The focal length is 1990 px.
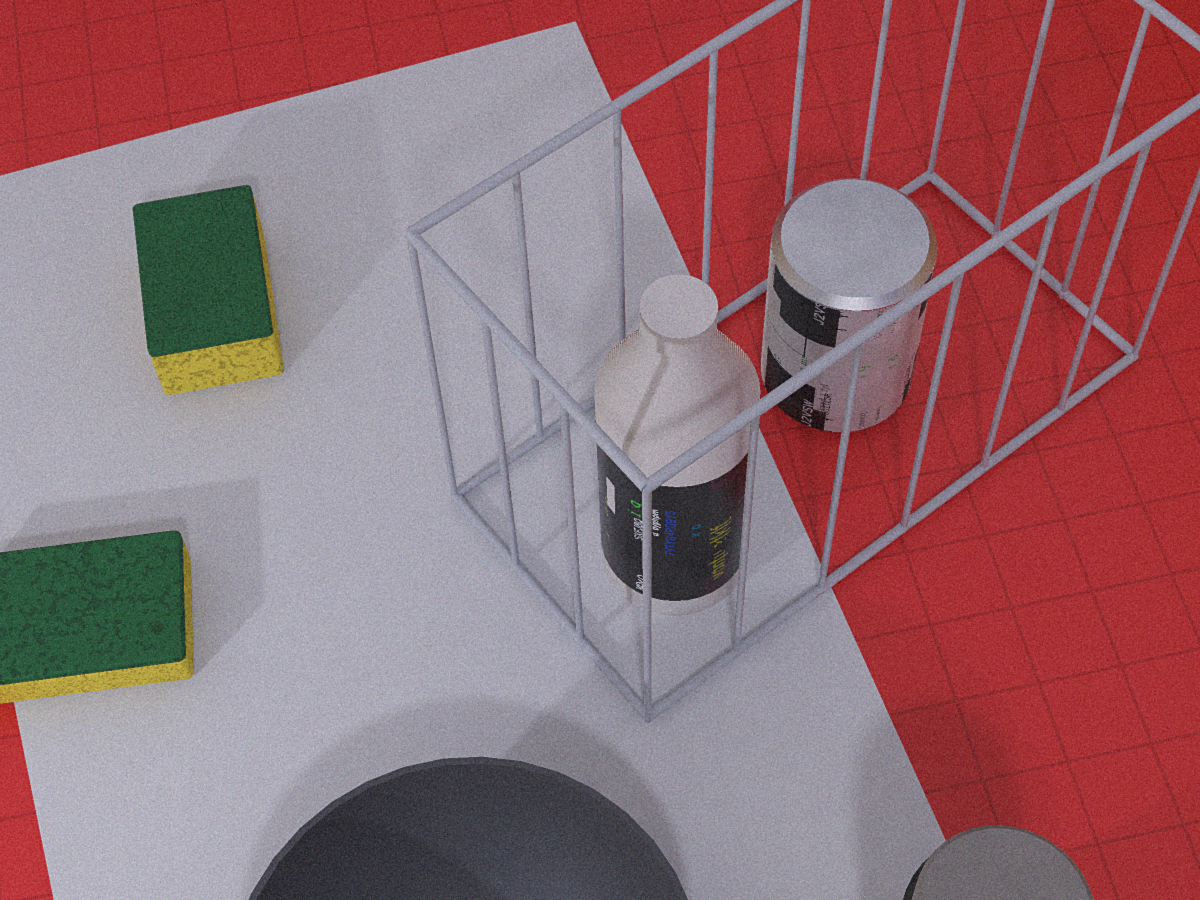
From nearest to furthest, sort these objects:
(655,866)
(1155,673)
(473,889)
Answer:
(655,866) < (473,889) < (1155,673)

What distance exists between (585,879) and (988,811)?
0.180m

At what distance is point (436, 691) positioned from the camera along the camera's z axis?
35.29 inches

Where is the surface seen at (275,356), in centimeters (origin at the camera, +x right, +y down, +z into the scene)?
(-15.9, -4.6, 97.1)

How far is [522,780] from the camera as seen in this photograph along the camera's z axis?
80.7cm

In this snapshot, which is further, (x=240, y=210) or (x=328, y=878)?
(x=240, y=210)

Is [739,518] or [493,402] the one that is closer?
[493,402]

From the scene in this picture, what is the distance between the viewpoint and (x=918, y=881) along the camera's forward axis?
0.704m

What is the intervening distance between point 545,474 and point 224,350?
16.6cm

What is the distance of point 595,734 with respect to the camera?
88.4 centimetres

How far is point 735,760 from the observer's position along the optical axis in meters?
0.876

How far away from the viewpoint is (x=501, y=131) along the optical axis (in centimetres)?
106.6

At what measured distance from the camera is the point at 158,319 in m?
0.957

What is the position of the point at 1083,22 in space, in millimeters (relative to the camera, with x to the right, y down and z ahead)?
(267, -236, 1097)

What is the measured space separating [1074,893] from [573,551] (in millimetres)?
248

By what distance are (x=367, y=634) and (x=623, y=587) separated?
11.9 centimetres

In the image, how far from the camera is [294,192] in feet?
3.436
